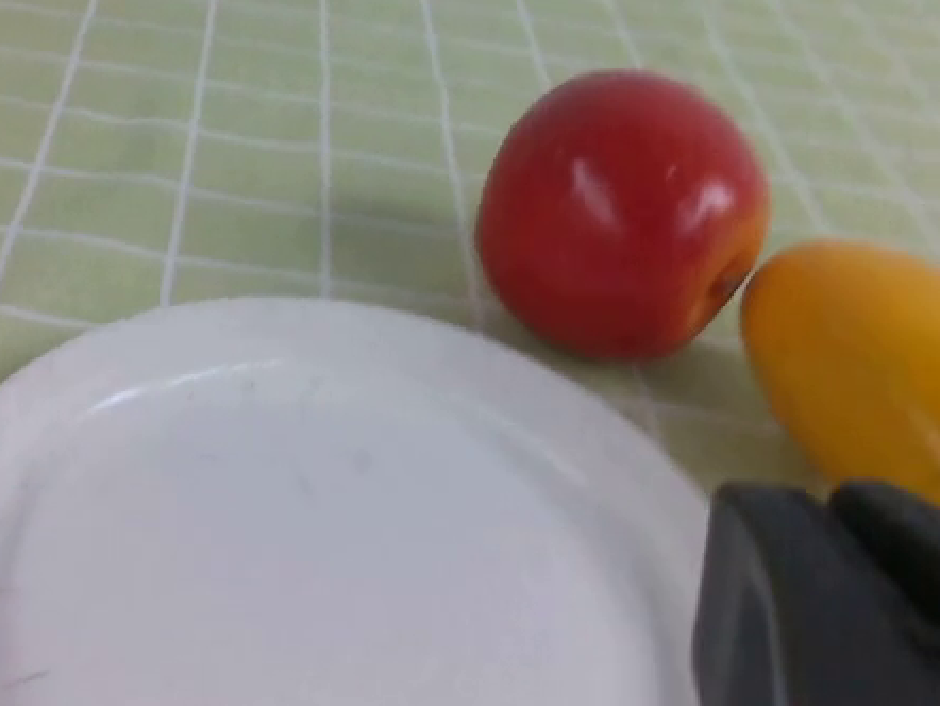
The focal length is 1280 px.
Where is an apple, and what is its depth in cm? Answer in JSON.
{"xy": [624, 198], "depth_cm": 34.6}
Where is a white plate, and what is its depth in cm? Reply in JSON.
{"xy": [247, 549], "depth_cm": 29.6}
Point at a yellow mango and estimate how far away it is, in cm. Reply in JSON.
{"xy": [879, 351], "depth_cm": 33.0}
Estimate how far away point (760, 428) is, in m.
0.376
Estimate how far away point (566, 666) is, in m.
0.287
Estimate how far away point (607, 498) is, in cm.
32.5
